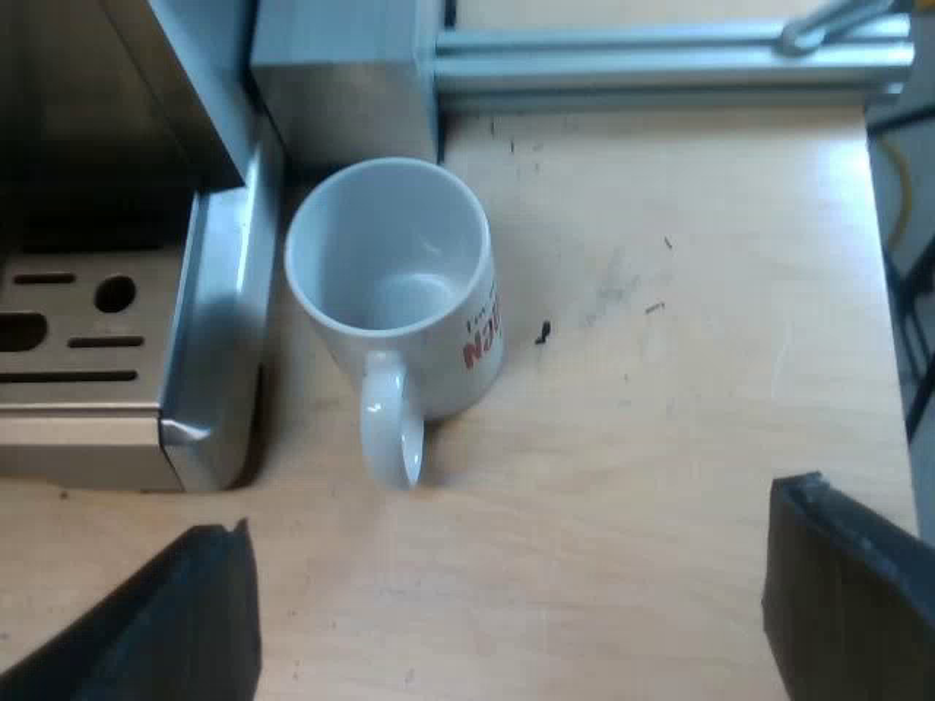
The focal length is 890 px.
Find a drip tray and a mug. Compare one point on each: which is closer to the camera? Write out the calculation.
Drip tray: at (212, 365), depth ≈ 38.2 cm
Mug: at (395, 278), depth ≈ 42.9 cm
Compare the depths: 38.2 < 42.9
Closer: drip tray
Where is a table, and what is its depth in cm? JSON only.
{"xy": [672, 438], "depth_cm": 40.8}
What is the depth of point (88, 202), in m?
0.414
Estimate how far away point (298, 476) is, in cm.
41.5
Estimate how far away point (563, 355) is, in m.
0.429
